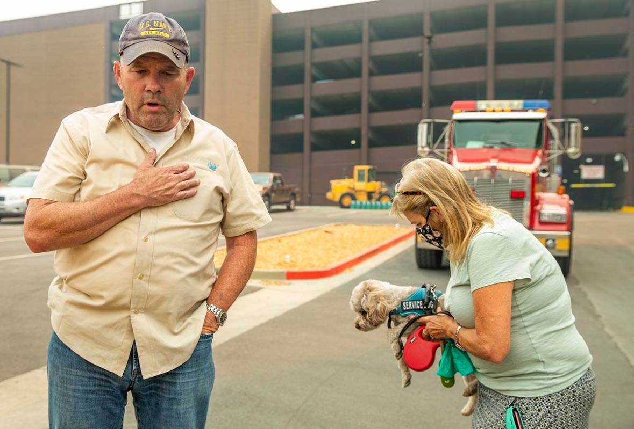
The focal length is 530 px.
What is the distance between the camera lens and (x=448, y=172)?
7.27 ft

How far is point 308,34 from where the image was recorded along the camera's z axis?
48.8m

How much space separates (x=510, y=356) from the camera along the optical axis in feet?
6.99

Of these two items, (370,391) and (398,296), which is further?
(370,391)

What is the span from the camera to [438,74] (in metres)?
45.6

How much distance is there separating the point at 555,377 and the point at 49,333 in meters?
5.10

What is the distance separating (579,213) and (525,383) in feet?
131

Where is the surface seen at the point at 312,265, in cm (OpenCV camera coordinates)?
(-9, 96, 1009)

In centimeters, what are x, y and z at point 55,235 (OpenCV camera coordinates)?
(-88, 7, 179)

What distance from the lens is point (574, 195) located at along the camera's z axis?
4850 centimetres

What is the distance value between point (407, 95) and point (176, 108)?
5042 centimetres

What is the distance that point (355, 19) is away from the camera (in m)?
47.8

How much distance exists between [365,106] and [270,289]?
134 feet

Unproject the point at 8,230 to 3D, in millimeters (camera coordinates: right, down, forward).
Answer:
(-9224, 466, 15984)

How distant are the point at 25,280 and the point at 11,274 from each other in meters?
0.64

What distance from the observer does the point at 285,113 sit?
55656 mm

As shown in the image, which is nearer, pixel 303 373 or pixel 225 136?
pixel 225 136

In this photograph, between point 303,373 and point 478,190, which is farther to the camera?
point 478,190

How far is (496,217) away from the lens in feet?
7.29

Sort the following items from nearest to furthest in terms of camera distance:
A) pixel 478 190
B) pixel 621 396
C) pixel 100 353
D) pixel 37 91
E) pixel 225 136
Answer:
pixel 100 353 < pixel 225 136 < pixel 621 396 < pixel 478 190 < pixel 37 91

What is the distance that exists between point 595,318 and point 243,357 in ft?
14.7

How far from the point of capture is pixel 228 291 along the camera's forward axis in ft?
6.79

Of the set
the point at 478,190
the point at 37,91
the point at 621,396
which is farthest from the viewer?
the point at 37,91
